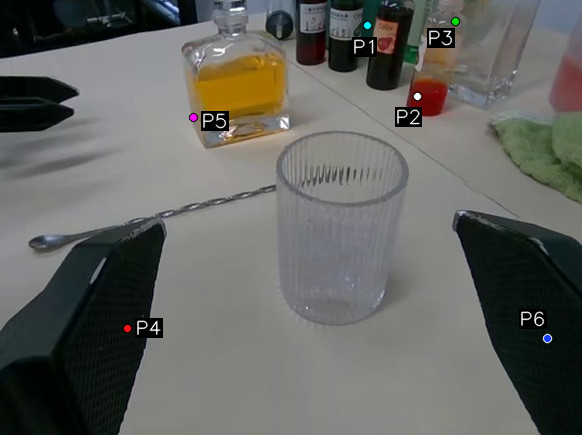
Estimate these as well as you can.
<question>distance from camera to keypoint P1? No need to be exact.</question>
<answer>approx. 527 millimetres</answer>
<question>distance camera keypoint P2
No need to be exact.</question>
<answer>approx. 442 millimetres</answer>
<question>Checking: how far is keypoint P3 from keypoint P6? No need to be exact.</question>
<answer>approx. 402 millimetres</answer>
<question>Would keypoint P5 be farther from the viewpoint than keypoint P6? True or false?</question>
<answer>true</answer>
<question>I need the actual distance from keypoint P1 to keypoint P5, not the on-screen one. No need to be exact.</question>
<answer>approx. 263 millimetres</answer>
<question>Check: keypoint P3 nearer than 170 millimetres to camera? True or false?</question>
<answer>false</answer>
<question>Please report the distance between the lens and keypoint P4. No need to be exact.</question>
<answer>approx. 77 millimetres</answer>
